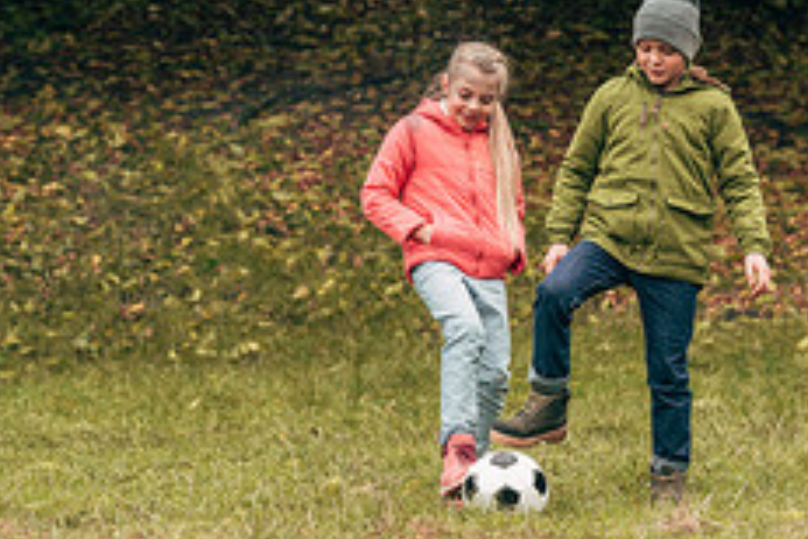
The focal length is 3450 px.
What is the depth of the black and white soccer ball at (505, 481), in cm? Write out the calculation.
Edges: (462, 486), (549, 485)
Real size ≈ 31.6 cm
Size in pixels = √((549 − 462)² + (486 − 485)²) = 87 px
Depth = focal length × real size ÷ size in pixels = 3450 × 31.6 ÷ 87 = 1253.1 cm
